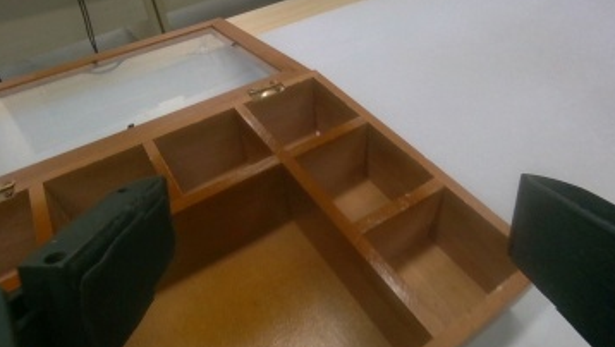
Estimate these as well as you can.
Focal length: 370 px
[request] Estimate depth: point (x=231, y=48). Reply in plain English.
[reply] About 14.0 inches.
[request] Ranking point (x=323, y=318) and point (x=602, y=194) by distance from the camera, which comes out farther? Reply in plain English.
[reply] Point (x=602, y=194), I'd say.
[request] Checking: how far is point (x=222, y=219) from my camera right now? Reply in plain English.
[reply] 8.4 inches.
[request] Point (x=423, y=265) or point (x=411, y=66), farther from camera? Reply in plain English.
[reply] Point (x=411, y=66) is further away.
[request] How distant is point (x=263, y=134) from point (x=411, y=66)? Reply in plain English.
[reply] Best guess: 8.1 inches.
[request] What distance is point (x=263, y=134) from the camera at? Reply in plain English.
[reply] It's 9.1 inches away.
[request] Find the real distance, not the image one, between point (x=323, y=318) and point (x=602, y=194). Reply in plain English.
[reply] Estimated: 8.4 inches.
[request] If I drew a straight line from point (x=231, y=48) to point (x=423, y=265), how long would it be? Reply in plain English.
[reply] Somewhere around 10.2 inches.
